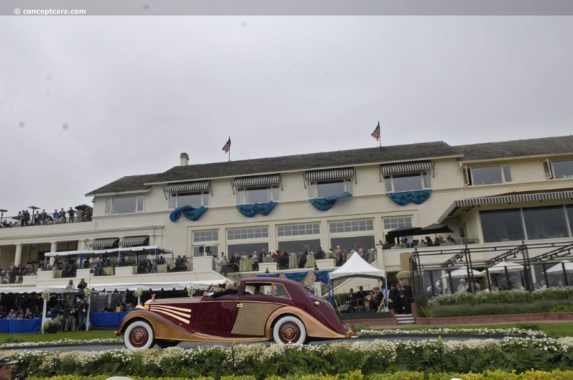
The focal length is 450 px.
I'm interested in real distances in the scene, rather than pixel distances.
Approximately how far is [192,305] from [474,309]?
11.8m

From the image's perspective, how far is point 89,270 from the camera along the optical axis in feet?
102

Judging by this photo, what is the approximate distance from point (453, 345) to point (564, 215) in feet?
79.8

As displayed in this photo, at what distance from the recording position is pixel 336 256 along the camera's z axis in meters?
29.6

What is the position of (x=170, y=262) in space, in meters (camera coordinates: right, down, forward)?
(-8.21, 5.10, 32.03)

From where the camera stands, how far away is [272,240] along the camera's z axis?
3422 centimetres

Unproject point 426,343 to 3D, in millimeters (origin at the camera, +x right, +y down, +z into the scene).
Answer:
(2655, 2906, 8609)

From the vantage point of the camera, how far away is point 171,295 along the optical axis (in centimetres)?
2819

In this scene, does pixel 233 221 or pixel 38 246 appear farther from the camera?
pixel 38 246

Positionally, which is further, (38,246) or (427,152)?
(38,246)

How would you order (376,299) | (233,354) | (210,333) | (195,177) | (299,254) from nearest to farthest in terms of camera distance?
1. (233,354)
2. (210,333)
3. (376,299)
4. (299,254)
5. (195,177)

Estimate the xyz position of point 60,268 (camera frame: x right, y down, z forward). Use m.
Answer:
(-16.50, 5.70, 33.16)

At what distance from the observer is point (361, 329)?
45.5 feet

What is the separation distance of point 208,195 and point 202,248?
4.31m

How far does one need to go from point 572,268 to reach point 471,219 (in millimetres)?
9978

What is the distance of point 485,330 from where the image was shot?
1170cm

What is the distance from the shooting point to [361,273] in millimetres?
21594

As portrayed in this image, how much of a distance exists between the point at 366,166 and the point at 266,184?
7.75 m

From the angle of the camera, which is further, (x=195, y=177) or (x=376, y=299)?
(x=195, y=177)

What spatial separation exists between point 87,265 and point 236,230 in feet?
35.7

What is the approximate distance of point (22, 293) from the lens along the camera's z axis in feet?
84.3

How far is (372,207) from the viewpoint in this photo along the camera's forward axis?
109 ft

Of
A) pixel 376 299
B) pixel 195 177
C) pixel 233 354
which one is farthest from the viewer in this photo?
pixel 195 177
